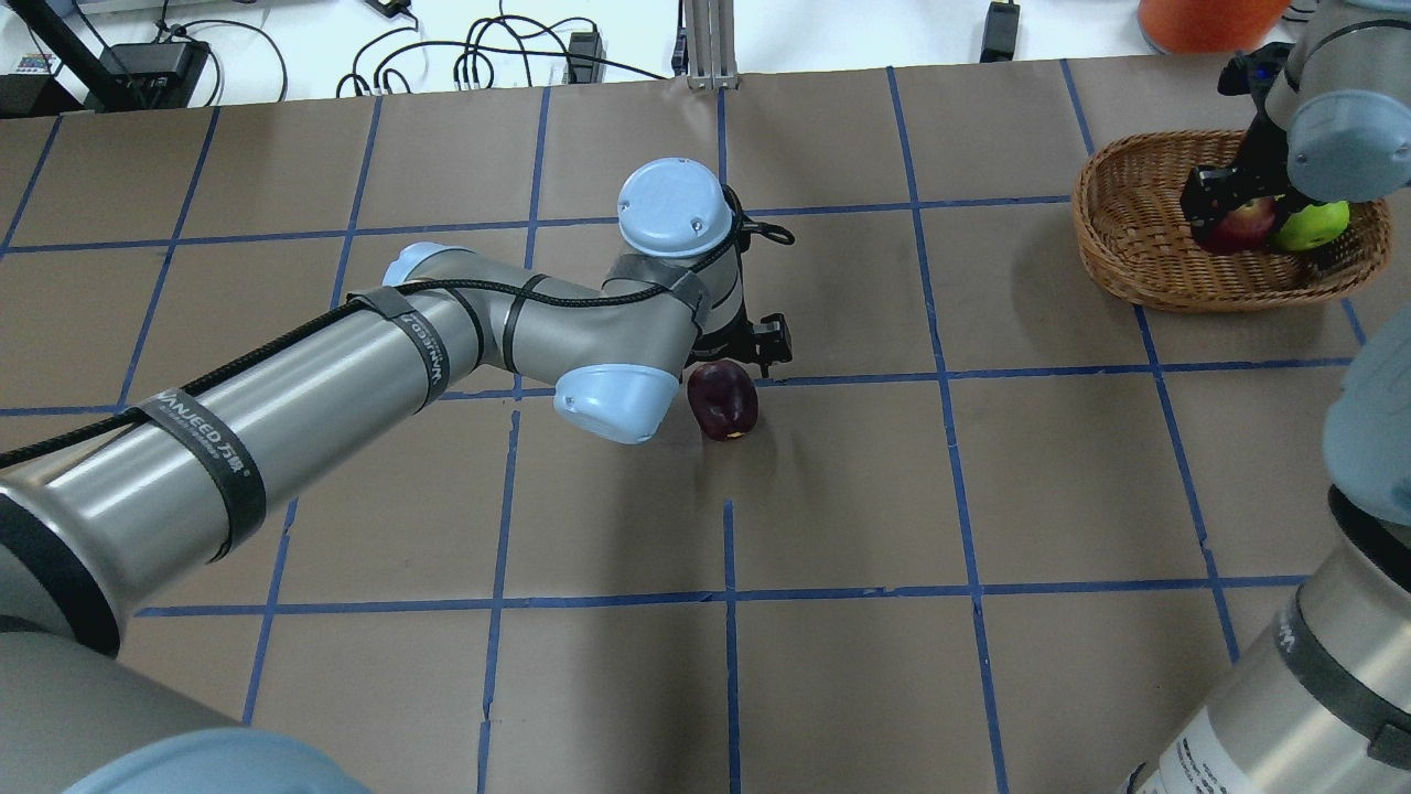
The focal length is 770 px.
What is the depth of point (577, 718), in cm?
74.7
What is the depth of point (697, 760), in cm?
72.2
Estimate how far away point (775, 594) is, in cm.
78.4
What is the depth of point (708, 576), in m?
0.80
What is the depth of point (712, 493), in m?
0.83
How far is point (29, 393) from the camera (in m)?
0.94
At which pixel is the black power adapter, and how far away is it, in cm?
(999, 42), 115.1 cm
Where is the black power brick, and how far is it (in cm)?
(159, 74), 122.7 cm
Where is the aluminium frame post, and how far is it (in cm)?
(712, 65), 103.0 cm
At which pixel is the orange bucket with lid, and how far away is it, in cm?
(1177, 27), 110.6 cm
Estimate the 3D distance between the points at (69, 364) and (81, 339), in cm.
3.4
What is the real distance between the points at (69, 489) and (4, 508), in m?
0.03
